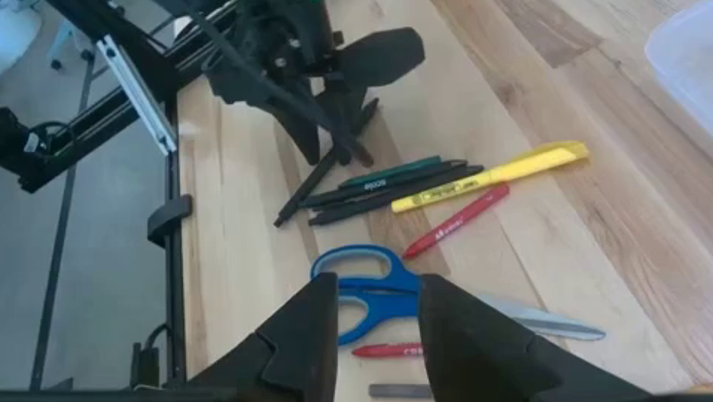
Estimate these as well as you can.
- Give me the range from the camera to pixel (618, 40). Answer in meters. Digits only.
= 0.358
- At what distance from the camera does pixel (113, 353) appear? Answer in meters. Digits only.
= 1.644
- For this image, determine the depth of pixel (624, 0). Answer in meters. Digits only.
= 0.373
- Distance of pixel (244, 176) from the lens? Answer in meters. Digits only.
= 0.479
